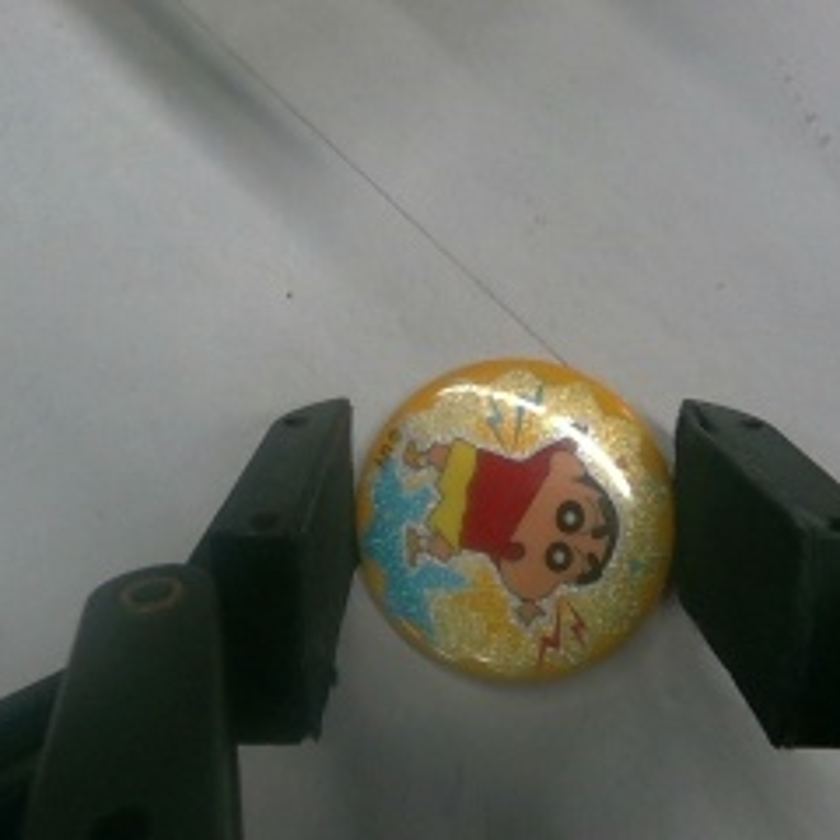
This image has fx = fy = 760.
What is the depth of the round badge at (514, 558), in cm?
9.2
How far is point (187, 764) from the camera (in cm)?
4.9
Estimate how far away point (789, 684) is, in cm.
7.1
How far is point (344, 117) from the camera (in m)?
0.120
